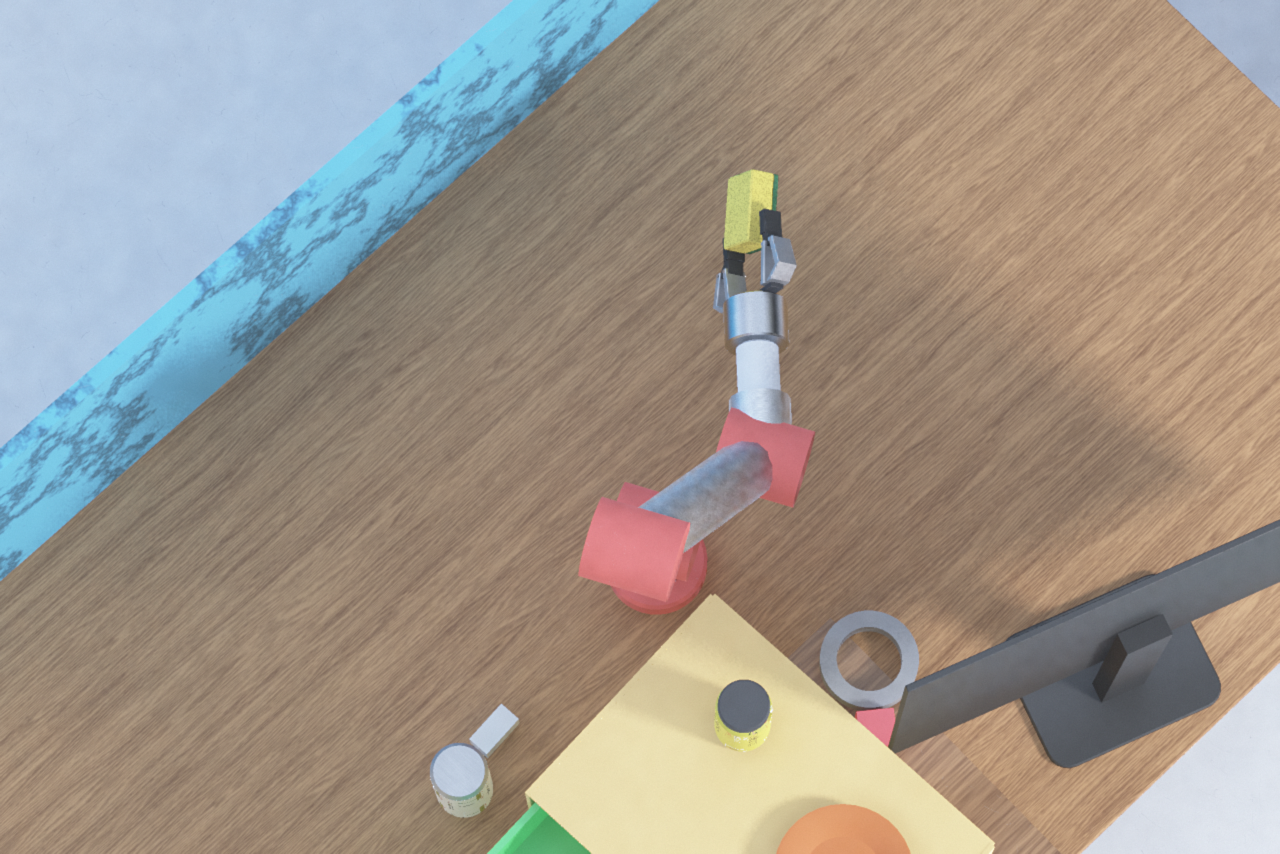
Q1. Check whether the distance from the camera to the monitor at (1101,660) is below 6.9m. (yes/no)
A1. Yes.

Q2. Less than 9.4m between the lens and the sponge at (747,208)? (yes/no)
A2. Yes.

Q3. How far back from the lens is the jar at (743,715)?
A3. 4.10m.

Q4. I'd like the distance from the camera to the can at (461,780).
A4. 4.32m.

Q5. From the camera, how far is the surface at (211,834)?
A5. 4.43m.

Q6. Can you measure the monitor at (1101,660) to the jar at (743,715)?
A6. 0.48m.

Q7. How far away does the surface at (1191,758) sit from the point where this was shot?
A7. 5.14m.

